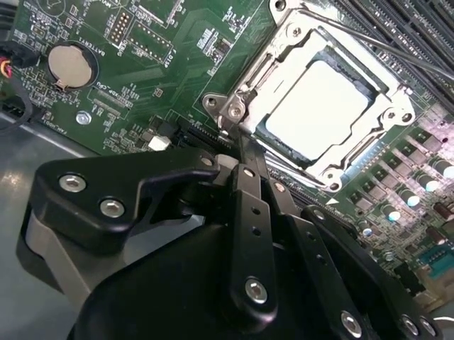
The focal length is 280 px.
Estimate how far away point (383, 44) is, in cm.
13.7
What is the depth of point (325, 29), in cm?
13.2
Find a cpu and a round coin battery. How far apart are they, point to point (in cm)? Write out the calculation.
Cpu: at (317, 106), depth ≈ 14.5 cm
Round coin battery: at (71, 66), depth ≈ 13.4 cm
Gap in the image plane ≈ 12.3 cm
Depth gap = 14.5 − 13.4 = 1.1 cm
Distance = √(gap in the image plane² + depth gap²) = √(12.3² + 1.1²) = 12.3 cm
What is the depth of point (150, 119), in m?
0.155
